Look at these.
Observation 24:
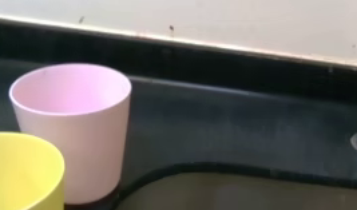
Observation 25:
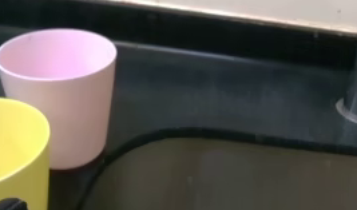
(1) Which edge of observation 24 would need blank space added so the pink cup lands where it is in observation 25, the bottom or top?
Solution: bottom
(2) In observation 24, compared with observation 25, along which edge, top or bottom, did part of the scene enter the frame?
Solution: top
